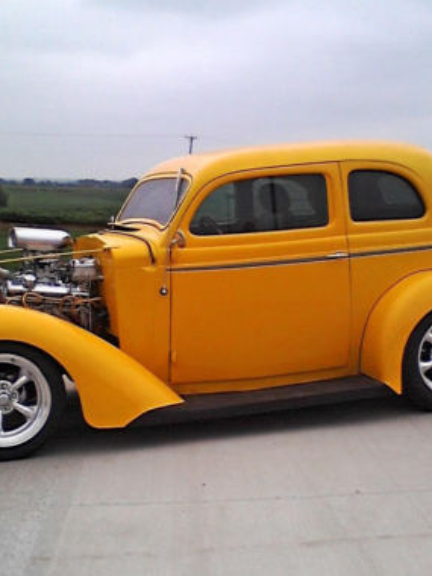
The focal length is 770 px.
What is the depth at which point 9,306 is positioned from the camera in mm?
4471

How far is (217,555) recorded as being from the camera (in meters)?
3.22

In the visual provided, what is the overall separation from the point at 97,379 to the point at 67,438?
58 centimetres

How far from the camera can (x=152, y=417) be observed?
14.9ft

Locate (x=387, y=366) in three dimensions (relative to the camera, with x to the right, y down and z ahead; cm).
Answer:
(108, 49, 492)

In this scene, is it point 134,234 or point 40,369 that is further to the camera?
point 134,234

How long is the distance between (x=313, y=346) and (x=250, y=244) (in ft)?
2.58

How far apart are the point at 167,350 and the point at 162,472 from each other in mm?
859

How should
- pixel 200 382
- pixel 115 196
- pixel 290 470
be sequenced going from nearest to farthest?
pixel 290 470 → pixel 200 382 → pixel 115 196

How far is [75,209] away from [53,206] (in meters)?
0.88

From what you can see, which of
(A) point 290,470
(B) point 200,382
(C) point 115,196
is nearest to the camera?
(A) point 290,470

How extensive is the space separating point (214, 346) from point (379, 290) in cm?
118

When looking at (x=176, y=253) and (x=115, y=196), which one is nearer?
(x=176, y=253)

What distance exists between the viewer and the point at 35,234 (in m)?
5.48

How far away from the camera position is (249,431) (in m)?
4.85

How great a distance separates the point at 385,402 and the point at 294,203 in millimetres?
1530

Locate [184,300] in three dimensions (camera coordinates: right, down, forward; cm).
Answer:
(-20, 8, 476)

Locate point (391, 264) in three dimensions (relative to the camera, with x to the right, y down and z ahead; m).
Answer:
(1.17, -0.16, 5.17)

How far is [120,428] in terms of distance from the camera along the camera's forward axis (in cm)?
472

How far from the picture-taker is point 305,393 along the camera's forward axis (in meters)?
4.90

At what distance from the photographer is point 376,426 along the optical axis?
486 cm

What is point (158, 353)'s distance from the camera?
4.79 metres

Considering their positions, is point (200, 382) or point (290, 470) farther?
point (200, 382)
